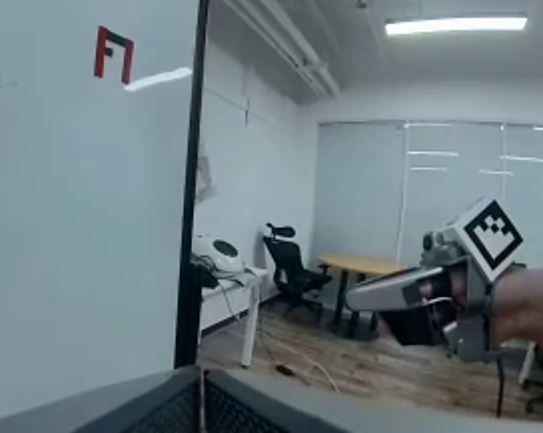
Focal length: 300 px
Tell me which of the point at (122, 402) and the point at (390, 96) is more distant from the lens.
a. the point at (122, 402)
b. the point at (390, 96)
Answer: b
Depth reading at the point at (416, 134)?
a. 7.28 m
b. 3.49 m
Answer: b
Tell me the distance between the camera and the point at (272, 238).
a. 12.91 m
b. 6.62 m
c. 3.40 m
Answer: c
